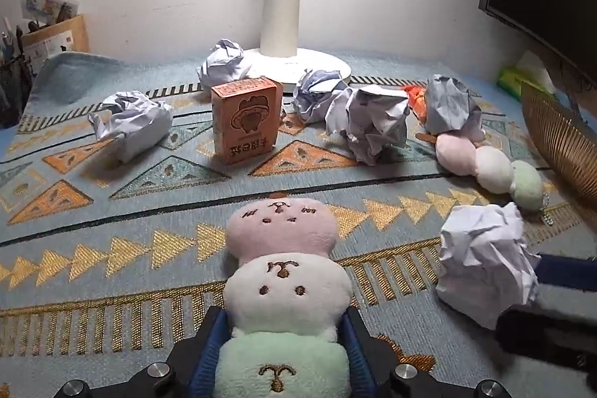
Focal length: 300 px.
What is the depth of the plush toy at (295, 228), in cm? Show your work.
Physical span ~ 5.2 cm
Opposite edges: (226, 235), (337, 224)
Span in the image = sqrt((337 - 226)**2 + (235 - 224)**2) = 112 px
Distance from the camera = focal length * physical span / span in the image = 300 * 5.2 / 112 = 13.9 cm
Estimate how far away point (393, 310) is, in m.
0.14
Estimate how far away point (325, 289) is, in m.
0.11
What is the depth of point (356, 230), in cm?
17.2
